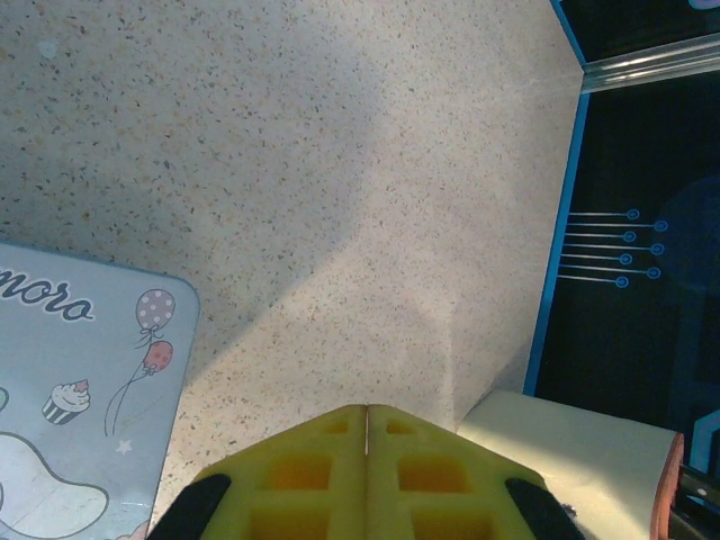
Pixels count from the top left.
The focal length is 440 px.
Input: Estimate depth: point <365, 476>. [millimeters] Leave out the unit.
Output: 63
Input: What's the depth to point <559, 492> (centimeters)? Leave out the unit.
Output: 42.8
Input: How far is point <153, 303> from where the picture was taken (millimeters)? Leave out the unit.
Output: 177
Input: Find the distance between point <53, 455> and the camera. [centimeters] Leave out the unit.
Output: 15.5
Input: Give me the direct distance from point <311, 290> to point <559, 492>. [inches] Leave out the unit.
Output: 12.8
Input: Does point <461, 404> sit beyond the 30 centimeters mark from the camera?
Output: Yep.
